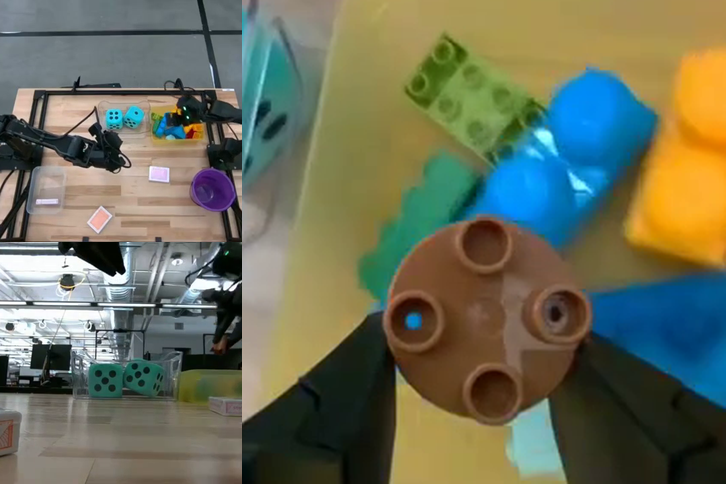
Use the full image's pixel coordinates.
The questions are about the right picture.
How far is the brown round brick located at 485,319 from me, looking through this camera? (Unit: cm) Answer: 8.9 cm
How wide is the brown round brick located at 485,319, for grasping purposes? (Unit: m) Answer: 0.031 m
